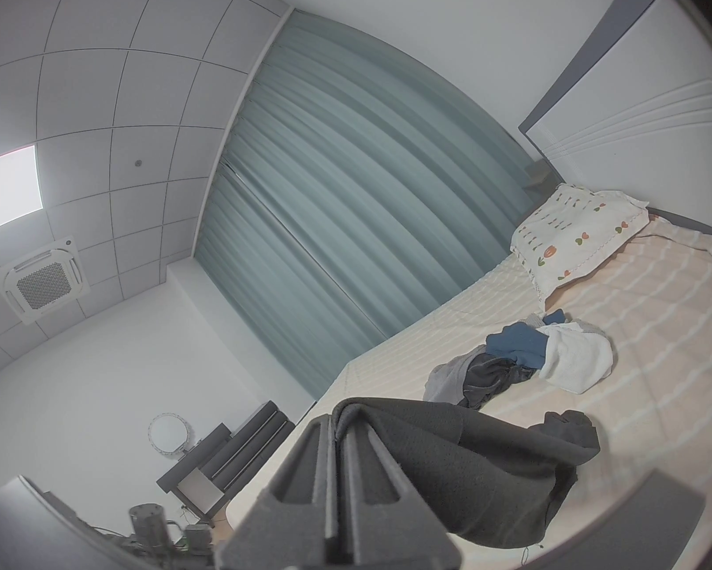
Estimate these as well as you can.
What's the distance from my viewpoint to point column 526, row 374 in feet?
1.5 feet
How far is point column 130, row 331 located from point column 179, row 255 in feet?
4.2 feet
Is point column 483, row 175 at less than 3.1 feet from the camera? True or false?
false
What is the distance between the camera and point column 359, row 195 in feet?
5.5 feet
